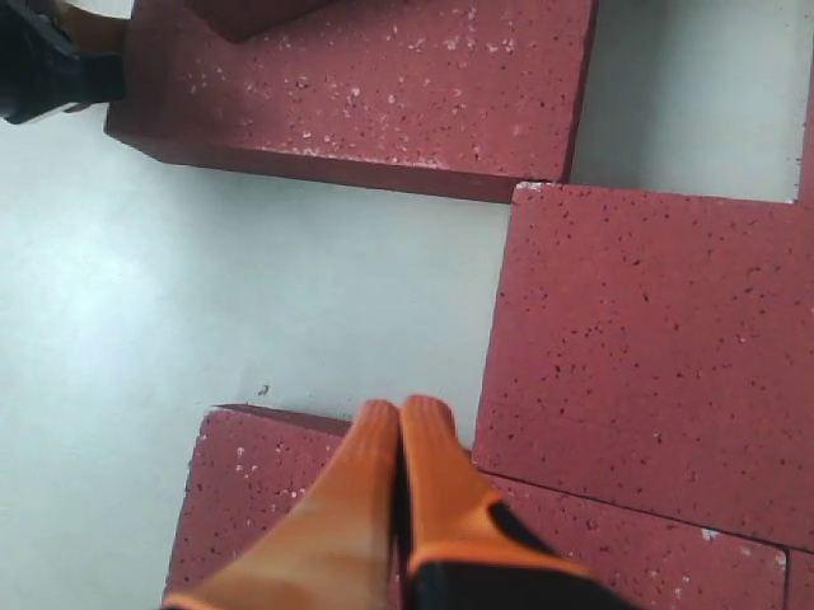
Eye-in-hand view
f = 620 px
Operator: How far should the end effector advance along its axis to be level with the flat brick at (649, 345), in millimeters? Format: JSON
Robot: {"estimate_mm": 111}
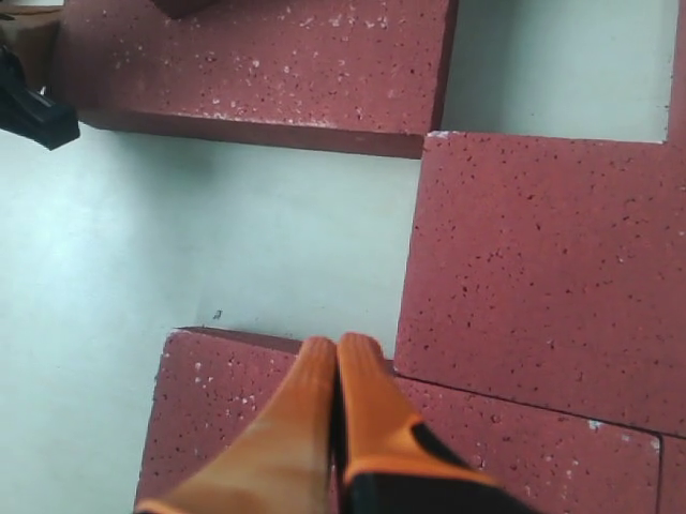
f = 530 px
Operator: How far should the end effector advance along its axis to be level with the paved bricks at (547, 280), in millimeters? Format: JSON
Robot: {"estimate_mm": 110}
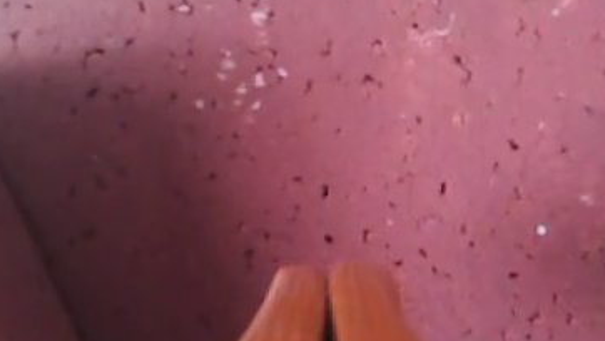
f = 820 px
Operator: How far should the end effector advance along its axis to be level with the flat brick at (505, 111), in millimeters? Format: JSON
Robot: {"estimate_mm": 47}
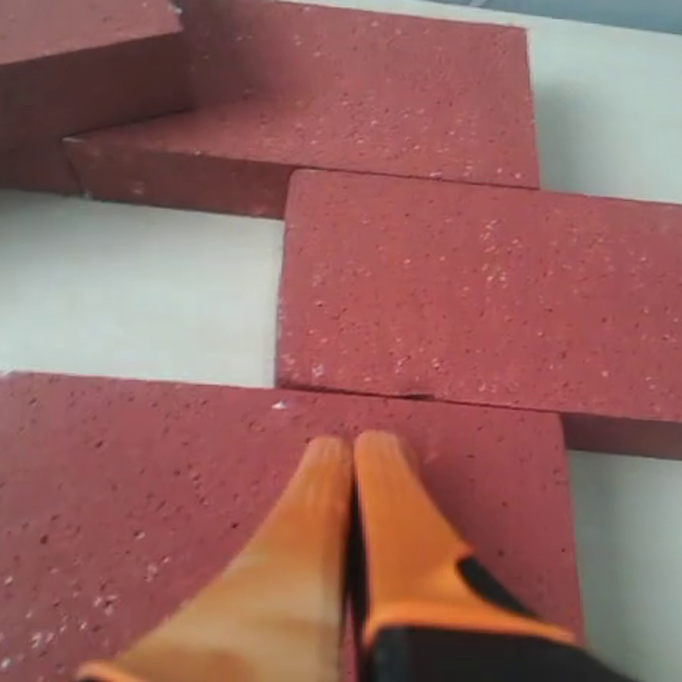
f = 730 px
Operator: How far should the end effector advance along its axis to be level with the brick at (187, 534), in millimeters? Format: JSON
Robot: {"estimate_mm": 125}
